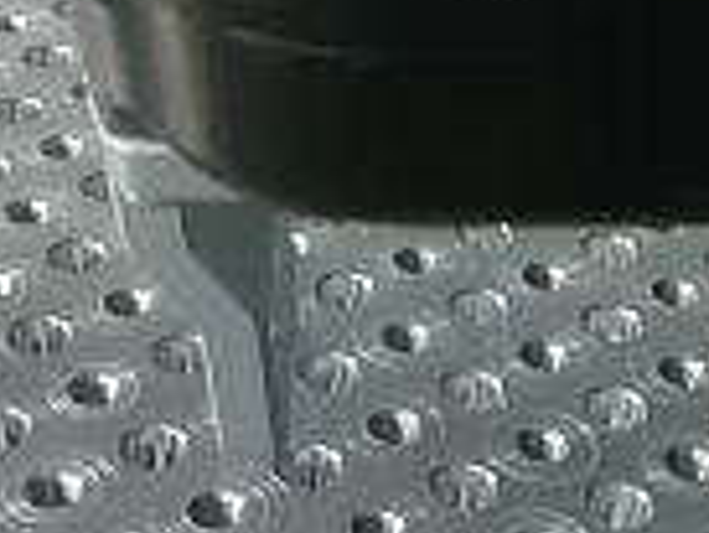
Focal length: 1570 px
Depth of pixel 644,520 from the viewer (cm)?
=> Looks like 19.8 centimetres.
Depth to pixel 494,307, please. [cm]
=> The depth is 23.2 centimetres.
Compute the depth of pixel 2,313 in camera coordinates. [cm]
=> 22.3 centimetres or so.
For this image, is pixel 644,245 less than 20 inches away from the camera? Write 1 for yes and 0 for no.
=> 1
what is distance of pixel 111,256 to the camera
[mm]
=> About 236 millimetres from the camera.
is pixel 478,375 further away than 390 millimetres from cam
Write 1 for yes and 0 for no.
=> 0
